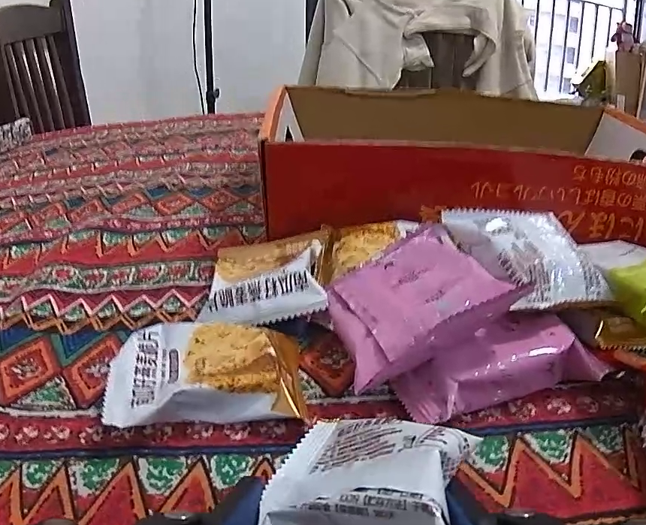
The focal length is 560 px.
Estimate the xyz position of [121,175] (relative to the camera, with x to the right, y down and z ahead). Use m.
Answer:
(-0.185, -0.084, 0.493)

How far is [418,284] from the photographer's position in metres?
0.22

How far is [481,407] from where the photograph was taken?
204 millimetres

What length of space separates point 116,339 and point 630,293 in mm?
232

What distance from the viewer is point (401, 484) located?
0.12 m

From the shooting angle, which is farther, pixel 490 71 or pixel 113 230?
pixel 490 71

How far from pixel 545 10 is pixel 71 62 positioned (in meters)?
3.47

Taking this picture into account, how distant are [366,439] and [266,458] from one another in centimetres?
5.7

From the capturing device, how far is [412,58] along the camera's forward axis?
1219 mm

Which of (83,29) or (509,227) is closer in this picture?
(509,227)

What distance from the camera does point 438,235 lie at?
0.26 m

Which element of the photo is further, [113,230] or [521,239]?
[113,230]

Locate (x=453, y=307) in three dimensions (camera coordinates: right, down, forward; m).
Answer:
(0.047, 0.016, 0.201)

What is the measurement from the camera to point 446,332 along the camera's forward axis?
0.662 feet

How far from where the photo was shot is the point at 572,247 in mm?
233

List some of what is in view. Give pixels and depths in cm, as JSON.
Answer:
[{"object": "open red cardboard box", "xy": [496, 182], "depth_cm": 30.9}, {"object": "white snack packet", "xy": [363, 490], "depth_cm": 11.9}]

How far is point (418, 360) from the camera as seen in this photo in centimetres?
20.3

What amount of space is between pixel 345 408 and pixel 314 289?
0.06 meters
